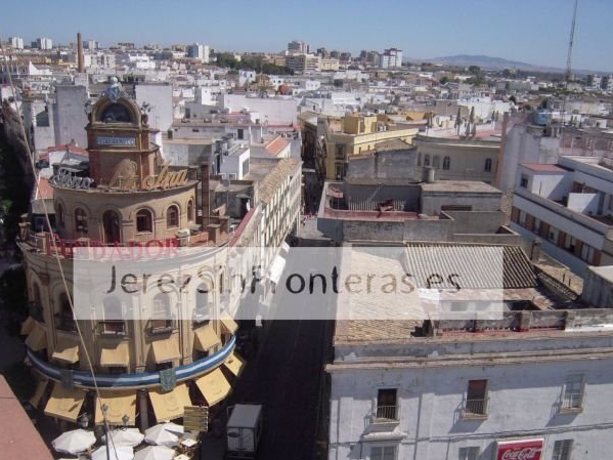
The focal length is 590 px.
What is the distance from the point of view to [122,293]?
25.0 metres

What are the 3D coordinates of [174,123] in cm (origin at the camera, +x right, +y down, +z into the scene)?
(-1302, -1052, 5910)

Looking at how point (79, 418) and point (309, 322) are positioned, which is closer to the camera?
point (79, 418)

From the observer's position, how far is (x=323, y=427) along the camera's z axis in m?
22.0

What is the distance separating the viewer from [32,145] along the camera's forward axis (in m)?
55.0

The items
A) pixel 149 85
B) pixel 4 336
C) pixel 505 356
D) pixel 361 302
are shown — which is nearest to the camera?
pixel 505 356

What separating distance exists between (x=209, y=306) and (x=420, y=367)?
12403 millimetres

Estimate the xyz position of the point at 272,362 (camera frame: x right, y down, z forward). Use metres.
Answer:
(-1.92, 7.54, 33.96)

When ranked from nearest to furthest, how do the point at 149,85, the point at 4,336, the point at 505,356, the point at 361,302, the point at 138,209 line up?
the point at 505,356, the point at 361,302, the point at 138,209, the point at 4,336, the point at 149,85

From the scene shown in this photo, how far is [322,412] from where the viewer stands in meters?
23.8

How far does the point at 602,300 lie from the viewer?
21134mm

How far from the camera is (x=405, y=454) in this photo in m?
18.9

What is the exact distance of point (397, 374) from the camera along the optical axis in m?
18.1

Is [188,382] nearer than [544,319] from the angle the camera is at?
No

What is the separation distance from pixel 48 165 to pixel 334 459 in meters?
34.5

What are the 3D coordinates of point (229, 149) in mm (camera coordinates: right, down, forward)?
(-5746, -6068, 44751)

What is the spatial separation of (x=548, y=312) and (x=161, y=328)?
15.6 m

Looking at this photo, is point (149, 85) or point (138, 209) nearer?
point (138, 209)

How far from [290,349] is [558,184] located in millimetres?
19118

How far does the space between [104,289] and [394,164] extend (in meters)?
25.3

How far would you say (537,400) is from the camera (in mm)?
18868

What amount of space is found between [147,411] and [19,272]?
49.3ft

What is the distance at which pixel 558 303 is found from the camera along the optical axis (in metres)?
22.8
